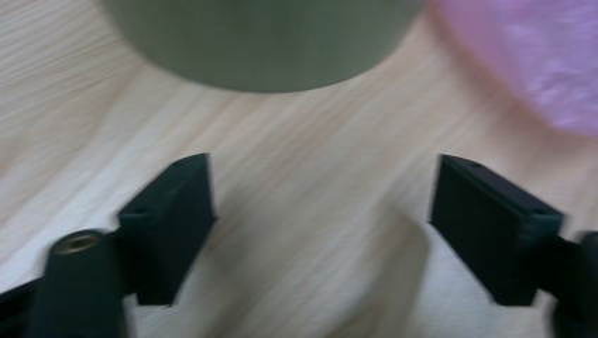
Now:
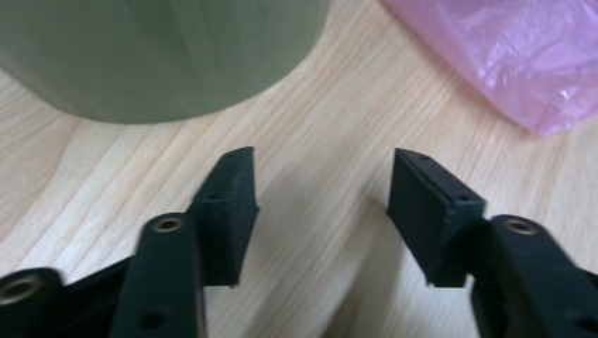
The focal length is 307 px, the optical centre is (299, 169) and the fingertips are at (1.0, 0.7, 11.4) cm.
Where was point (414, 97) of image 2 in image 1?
[460, 115]
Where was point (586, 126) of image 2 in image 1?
out of view
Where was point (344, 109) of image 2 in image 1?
[388, 115]
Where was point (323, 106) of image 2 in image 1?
[367, 110]
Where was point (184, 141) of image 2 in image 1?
[226, 121]
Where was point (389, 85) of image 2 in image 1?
[437, 98]
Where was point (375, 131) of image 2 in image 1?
[417, 142]
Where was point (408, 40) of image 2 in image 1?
[456, 62]
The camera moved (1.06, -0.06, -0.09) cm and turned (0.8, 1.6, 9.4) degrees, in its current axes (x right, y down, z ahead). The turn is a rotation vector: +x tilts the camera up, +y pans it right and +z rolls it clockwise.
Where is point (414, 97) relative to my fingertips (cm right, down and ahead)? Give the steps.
In image 1: (460, 115)
Lens distortion: small
Corrected for the turn = (460, 115) rotated by (-0.8, -1.6, -9.4) degrees = (438, 96)
Parallax in x = 438 - 414 = 24 px
Pixels from centre = 438 - 299 = 139 px
Depth = (focal length * move right - pixels from centre * move ahead) / parallax = (307 * 1.06 - 139 * (-0.09)) / 24 = (325.42 - (-12.51)) / 24 = 337.93 / 24 = 14.1 cm
Right of the camera = (x - centre x) * depth / focal length = (414 - 299) * 14.1 / 307 = 5.3 cm
Down from the camera = (y - centre y) * depth / focal length = (97 - 169) * 14.1 / 307 = -3.3 cm
From the fingertips = (right, down, depth) - fingertips = (5.3, -3.3, 14.1) - (1.0, 0.7, 11.4) = (4.3, -4.0, 2.7) cm
Between the fingers? no
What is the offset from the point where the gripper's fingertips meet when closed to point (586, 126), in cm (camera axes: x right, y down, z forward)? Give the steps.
In image 1: out of view, so can't triangulate
Estimated depth ~ 12.8 cm
Right of the camera = (x - centre x) * depth / focal length = (586 - 299) * 12.8 / 307 = 12.0 cm
Down from the camera = (y - centre y) * depth / focal length = (126 - 169) * 12.8 / 307 = -1.8 cm
From the fingertips = (right, down, depth) - fingertips = (12.0, -1.8, 12.8) - (1.0, 0.7, 11.4) = (11.0, -2.5, 1.4) cm
Between the fingers? no
